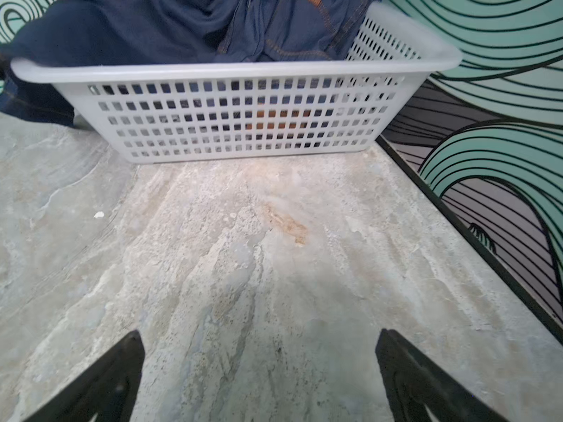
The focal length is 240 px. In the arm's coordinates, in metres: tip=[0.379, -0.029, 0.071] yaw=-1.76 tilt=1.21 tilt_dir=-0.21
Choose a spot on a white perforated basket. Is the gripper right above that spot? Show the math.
White perforated basket: at (241, 117)
Going straight down, the gripper lands at: (252, 376)
Error right in the image ≈ -0.013 m
Error up in the image ≈ 0.173 m
Image right, in the arm's axes = (cos(yaw), sin(yaw)) = (cos(-1.76), sin(-1.76)) = (-0.188, -0.982)
Image up, in the arm's axes = (-sin(yaw), cos(yaw)) = (0.982, -0.188)
Move = error right × image right + error up × image up = -0.013 × (-0.188, -0.982) + 0.173 × (0.982, -0.188) = (0.172, -0.020) m
New position = tip + move = (0.379, -0.029) + (0.172, -0.020) = (0.551, -0.049) m
Distance to move = √(0.172² + (-0.020)²) = 0.173 m
Lined up (within 0.02 m)? 0.173 ≥ 0.02, so no
